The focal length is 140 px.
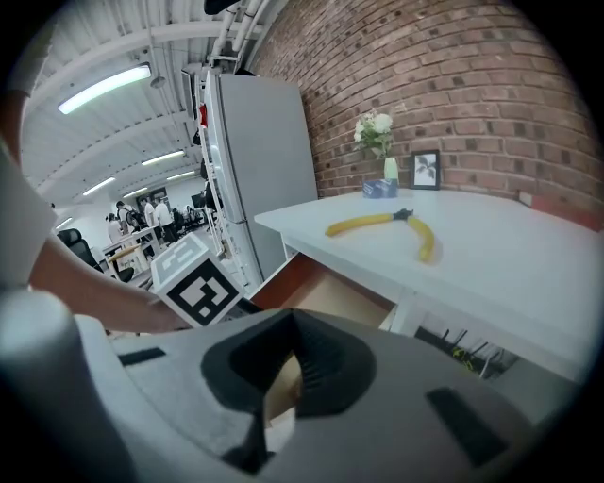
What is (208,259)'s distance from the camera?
0.407ft

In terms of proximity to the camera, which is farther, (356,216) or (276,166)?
(276,166)

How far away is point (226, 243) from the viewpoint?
145.8 centimetres

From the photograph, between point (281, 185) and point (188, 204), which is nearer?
point (281, 185)

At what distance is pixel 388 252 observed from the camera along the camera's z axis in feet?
0.283

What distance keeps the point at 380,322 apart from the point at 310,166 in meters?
0.847

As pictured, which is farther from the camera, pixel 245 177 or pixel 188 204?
pixel 188 204

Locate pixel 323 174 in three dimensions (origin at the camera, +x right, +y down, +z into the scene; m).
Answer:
(0.167, -0.442, 0.872)

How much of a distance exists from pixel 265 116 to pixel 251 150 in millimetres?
216

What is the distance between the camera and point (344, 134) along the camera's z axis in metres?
0.632

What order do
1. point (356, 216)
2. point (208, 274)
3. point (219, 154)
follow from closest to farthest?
point (208, 274), point (356, 216), point (219, 154)

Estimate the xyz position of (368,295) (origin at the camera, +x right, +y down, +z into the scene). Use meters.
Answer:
(0.162, 0.124, 0.294)

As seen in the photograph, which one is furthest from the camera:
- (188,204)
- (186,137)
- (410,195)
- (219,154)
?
(188,204)

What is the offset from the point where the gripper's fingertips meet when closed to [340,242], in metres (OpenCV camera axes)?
(0.042, -0.052, 0.008)

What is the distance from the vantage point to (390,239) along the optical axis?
0.102 metres

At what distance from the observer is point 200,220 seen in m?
4.562

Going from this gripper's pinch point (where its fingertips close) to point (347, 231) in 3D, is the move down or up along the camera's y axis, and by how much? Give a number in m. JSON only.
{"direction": "up", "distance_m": 0.063}

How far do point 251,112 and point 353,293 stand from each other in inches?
35.12

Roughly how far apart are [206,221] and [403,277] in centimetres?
582.4

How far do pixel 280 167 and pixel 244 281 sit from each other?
3.372ft

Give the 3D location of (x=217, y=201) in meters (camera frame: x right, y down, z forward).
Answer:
(-0.617, -0.309, 0.993)

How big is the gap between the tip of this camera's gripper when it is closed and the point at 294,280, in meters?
0.313

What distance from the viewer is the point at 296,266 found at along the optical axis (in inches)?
15.82

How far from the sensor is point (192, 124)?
7.263 ft

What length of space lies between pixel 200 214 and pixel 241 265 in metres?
4.647

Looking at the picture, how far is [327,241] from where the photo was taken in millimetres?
124

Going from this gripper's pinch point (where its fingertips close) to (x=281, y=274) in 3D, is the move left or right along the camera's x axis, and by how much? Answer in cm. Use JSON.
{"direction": "left", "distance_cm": 3.7}
